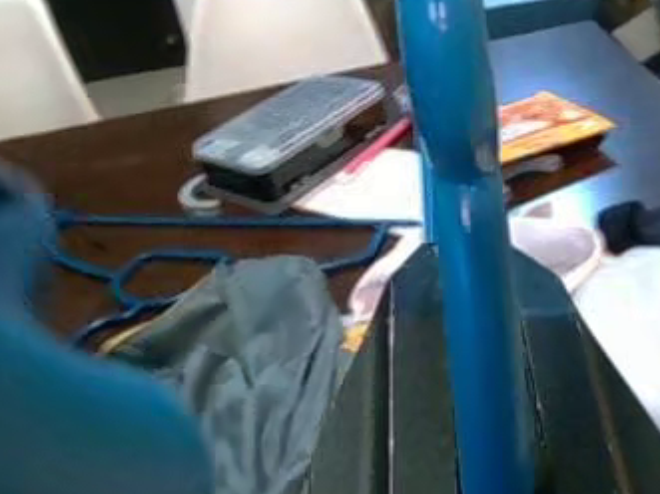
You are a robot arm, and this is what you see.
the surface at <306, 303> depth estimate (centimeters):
42.5
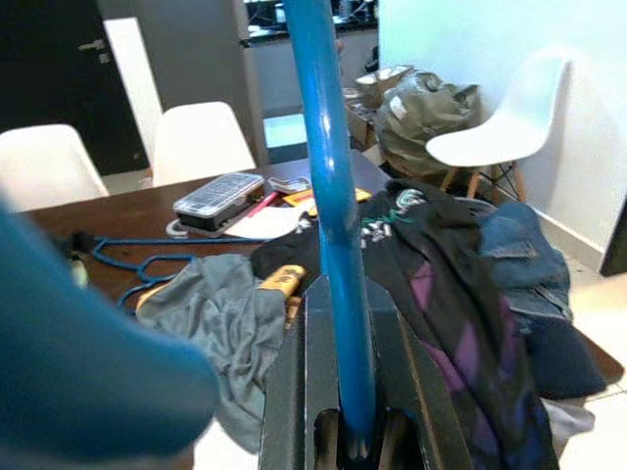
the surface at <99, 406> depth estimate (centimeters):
6.8
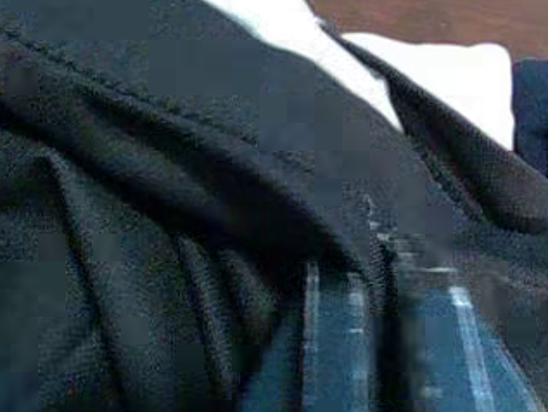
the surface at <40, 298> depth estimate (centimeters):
10.1
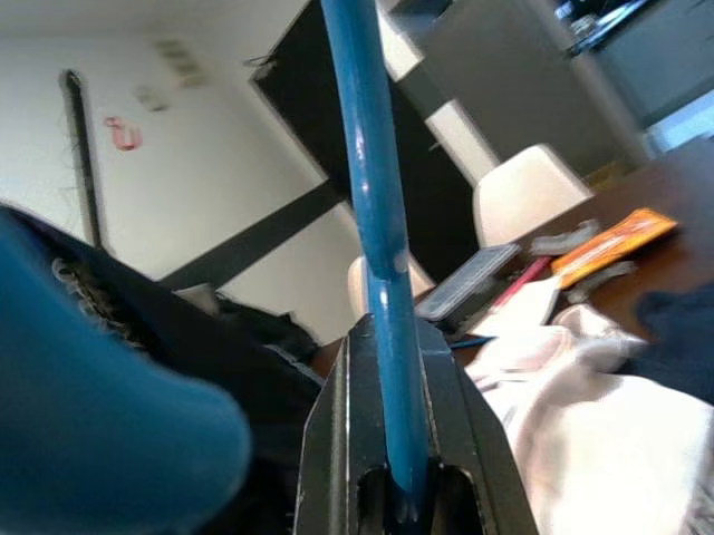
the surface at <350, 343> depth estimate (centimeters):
8.3
